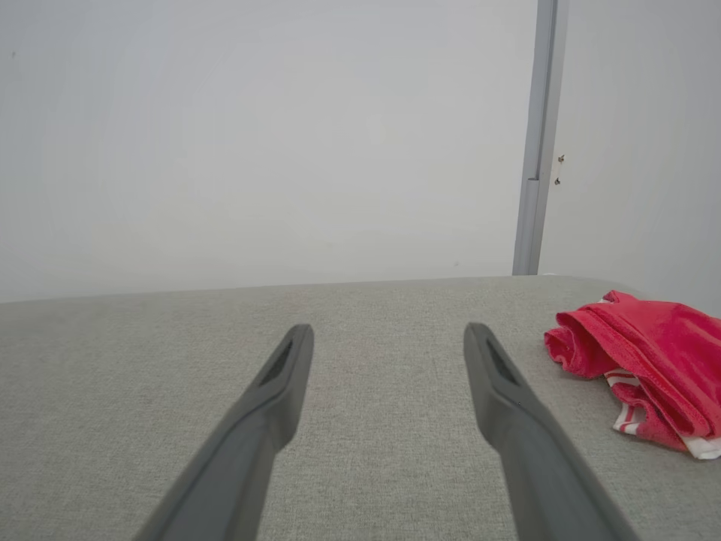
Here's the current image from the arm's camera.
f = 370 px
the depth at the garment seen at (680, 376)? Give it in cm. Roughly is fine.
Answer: 22 centimetres
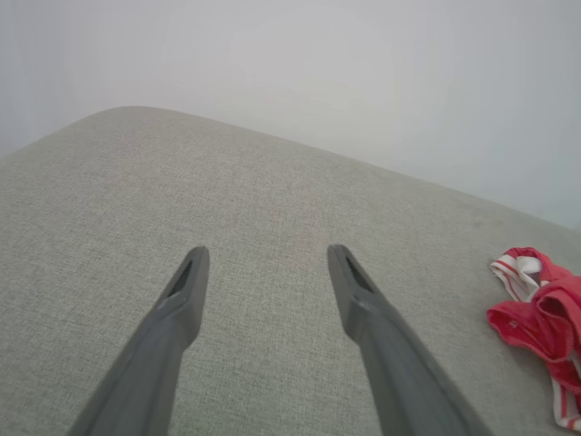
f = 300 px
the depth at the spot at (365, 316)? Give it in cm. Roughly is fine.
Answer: 8 centimetres
